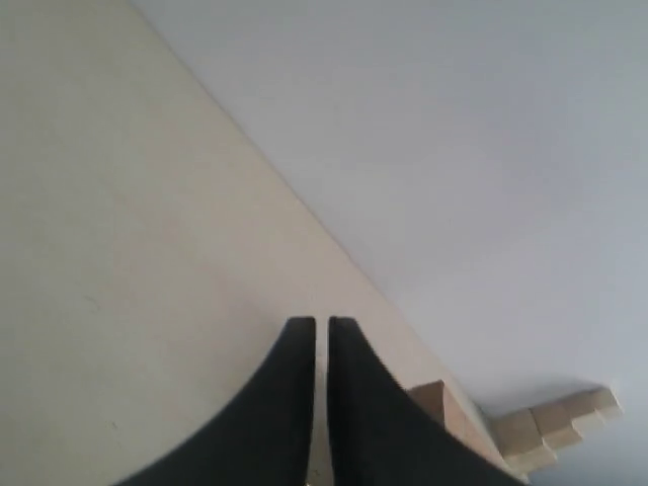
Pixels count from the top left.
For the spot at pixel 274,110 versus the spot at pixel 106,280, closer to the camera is the spot at pixel 106,280.
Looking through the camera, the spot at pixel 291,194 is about 0.71 m away.
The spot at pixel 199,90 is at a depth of 0.63 m.
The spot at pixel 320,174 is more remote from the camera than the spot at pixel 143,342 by 0.34 m.
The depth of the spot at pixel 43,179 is 0.35 m.
